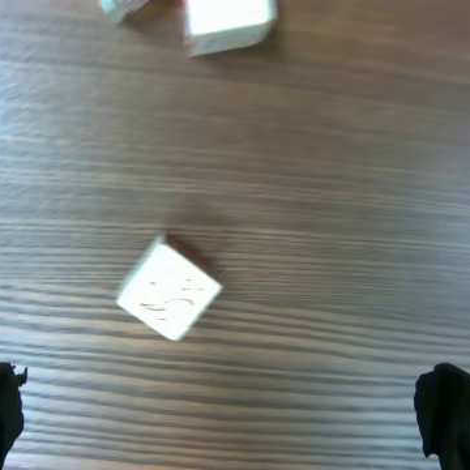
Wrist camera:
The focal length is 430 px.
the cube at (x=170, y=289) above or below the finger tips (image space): above
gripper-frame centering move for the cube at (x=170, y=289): 22 millimetres to the left; 21 millimetres down
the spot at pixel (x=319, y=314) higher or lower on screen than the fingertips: higher
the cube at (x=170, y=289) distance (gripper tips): 77 millimetres
